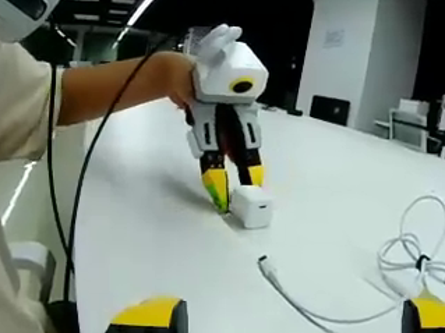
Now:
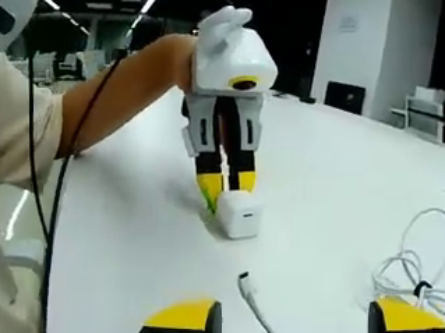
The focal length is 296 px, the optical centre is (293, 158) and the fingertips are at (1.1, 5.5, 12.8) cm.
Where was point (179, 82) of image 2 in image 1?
[176, 92]
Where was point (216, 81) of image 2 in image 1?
[218, 86]
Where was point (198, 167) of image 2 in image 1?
[203, 166]
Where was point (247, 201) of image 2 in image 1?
[260, 194]
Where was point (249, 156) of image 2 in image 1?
[254, 153]
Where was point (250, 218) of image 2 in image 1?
[264, 209]
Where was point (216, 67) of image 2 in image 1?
[217, 74]
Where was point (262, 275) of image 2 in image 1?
[277, 258]
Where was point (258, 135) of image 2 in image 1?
[259, 136]
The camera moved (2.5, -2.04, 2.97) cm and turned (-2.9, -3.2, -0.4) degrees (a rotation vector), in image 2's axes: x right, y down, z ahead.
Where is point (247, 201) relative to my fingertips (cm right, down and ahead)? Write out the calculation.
Match in image 1: (260, 194)
Lens distortion: small
With the camera's turn undone = (260, 194) rotated by (2.9, 3.2, 0.4) degrees = (277, 179)
Shift in x = 277 − 247 = 30 px
Pixels from centre = 277 − 293 = -16 px
Depth = (focal length × move right − pixels from centre × move ahead) / shift = (296 × 2.5 − (-16) × 2.97) / 30 = (740 − (-47.52)) / 30 = 787.52 / 30 = 26.3 cm
Right of the camera = (x − centre x) × depth / focal length = (247 − 293) × 26.3 / 296 = -4.1 cm
Down from the camera = (y − centre y) × depth / focal length = (201 − 158) × 26.3 / 296 = 3.8 cm
From the fingertips = (right, down, depth) − fingertips = (-4.1, 3.8, 26.3) − (1.1, 5.5, 12.8) = (-5.2, -1.7, 13.5) cm
Between the fingers? no
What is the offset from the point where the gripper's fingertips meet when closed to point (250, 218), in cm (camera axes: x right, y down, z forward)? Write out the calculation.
Match in image 1: (264, 209)
Lens distortion: small
With the camera's turn undone = (264, 209) rotated by (2.9, 3.2, 0.4) degrees = (280, 193)
Shift in x = 280 − 250 = 30 px
Pixels from centre = 280 − 293 = -13 px
Depth = (focal length × move right − pixels from centre × move ahead) / shift = (296 × 2.5 − (-13) × 2.97) / 30 = (740 − (-38.61)) / 30 = 778.61 / 30 = 26.0 cm
Right of the camera = (x − centre x) × depth / focal length = (250 − 293) × 26.0 / 296 = -3.8 cm
Down from the camera = (y − centre y) × depth / focal length = (218 − 158) × 26.0 / 296 = 5.3 cm
From the fingertips = (right, down, depth) − fingertips = (-3.8, 5.3, 26.0) − (1.1, 5.5, 12.8) = (-4.9, -0.2, 13.2) cm
Between the fingers? no
